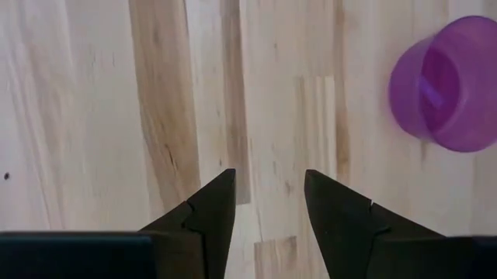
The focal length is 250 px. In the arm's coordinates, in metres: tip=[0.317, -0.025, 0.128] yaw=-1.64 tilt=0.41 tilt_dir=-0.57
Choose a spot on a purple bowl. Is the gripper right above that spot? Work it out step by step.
Purple bowl: pixel (443, 89)
Spot straight below the gripper: (234, 164)
Gap right in the image ≈ 0.226 m
Gap up in the image ≈ 0.076 m
Image right, in the arm's axes = (cos(yaw), sin(yaw)) = (cos(-1.64), sin(-1.64)) = (-0.069, -0.998)
Image up, in the arm's axes = (-sin(yaw), cos(yaw)) = (0.998, -0.069)
Move = gap right · image right + gap up · image up = 0.226 · (-0.069, -0.998) + 0.076 · (0.998, -0.069) = (0.060, -0.231) m
Goal = tip + move = (0.317, -0.025) + (0.060, -0.231) = (0.377, -0.256) m
Length of the move = √(0.060² + (-0.231)²) = 0.239 m
Lined up (within 0.02 m)? 0.239 ≥ 0.02, so no
